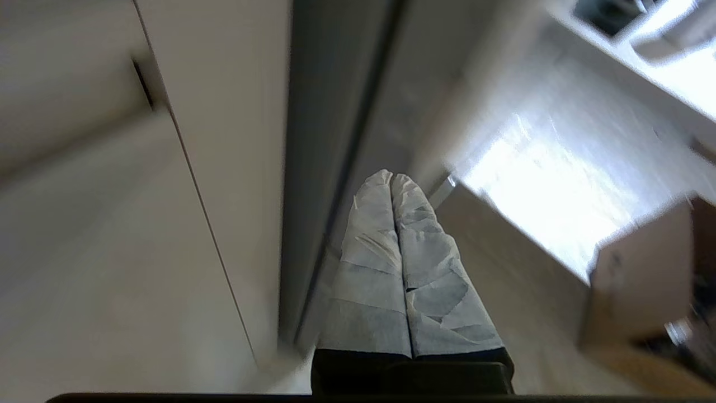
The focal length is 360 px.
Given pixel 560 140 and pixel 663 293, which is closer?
pixel 663 293

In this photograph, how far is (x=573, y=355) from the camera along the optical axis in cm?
118.2

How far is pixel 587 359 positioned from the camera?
118.2 centimetres

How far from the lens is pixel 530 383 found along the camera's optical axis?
1126 mm

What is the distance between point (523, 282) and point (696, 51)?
0.819 m

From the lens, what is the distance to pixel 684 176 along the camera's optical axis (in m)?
1.589

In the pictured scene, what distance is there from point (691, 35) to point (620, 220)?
0.952m

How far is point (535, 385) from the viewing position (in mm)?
1126

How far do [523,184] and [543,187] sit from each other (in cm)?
8.6

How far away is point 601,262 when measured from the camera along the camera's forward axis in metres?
1.312

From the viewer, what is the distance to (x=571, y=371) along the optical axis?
3.800ft

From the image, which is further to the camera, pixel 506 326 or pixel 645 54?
pixel 506 326

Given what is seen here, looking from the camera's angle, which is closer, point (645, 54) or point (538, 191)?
point (645, 54)

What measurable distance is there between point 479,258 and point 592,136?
0.866 m

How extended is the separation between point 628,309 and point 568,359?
0.803 feet

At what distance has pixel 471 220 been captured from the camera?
4.425 feet

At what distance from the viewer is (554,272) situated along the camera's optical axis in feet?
4.273

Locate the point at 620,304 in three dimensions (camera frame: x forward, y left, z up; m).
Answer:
(1.128, -0.817, -0.304)

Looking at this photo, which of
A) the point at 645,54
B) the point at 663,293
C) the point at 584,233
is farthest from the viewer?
the point at 584,233

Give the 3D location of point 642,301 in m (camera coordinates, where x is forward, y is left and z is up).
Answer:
(1.049, -0.824, -0.275)

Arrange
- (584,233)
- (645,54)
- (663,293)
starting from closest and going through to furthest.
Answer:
(645,54) < (663,293) < (584,233)

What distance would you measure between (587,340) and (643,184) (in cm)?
78.4

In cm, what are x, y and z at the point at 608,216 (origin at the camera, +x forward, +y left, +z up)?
(144.2, -99.4, -3.9)
